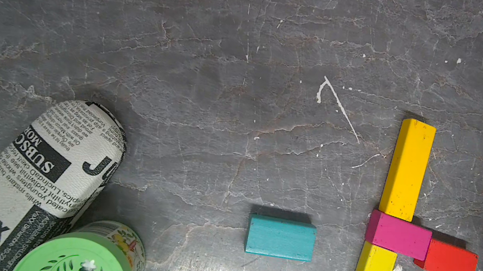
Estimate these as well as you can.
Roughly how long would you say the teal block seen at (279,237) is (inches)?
2.3 in.
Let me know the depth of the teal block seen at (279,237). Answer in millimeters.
231 mm.
